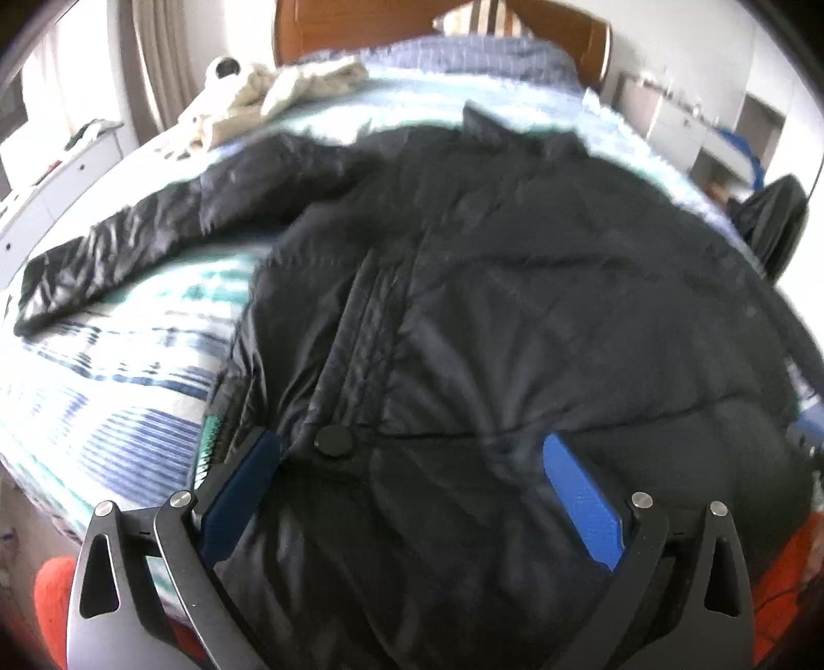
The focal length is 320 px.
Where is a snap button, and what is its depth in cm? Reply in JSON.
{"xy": [333, 441], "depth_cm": 11.7}
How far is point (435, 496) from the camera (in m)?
0.105
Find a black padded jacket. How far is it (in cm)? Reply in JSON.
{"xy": [514, 289], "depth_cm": 16.8}
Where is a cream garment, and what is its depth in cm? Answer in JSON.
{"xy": [267, 87], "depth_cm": 49.1}
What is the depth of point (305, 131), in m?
0.391
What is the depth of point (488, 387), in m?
0.138
